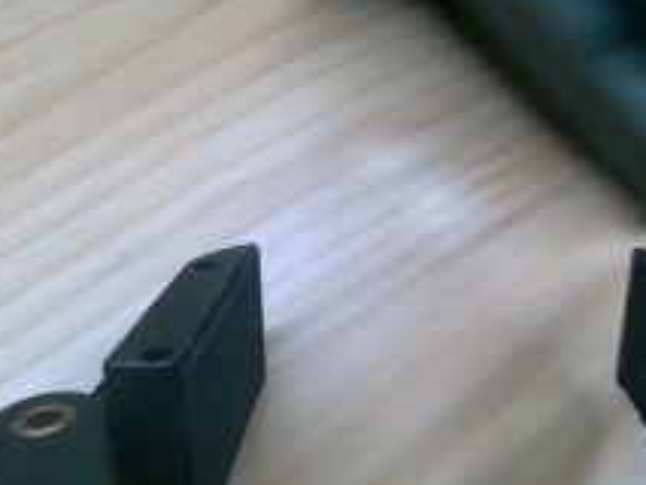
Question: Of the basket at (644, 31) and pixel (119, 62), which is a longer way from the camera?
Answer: pixel (119, 62)

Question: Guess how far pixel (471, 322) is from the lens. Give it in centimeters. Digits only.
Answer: 11.6

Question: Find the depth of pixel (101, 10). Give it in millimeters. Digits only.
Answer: 147

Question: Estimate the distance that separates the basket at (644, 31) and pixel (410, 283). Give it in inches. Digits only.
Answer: 2.4

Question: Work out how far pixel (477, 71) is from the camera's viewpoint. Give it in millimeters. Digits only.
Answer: 141

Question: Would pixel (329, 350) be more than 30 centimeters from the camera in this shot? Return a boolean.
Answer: false

